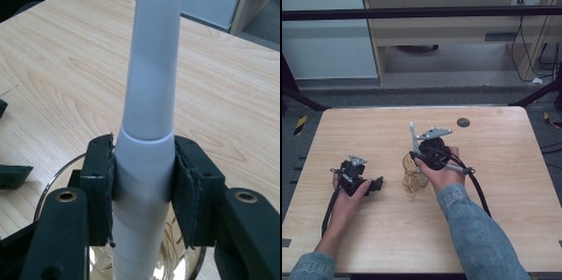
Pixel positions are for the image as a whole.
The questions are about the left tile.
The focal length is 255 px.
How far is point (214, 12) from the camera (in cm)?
126.0
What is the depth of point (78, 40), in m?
0.373
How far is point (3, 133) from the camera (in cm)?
27.9
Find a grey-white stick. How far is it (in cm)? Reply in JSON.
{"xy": [146, 133], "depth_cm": 8.0}
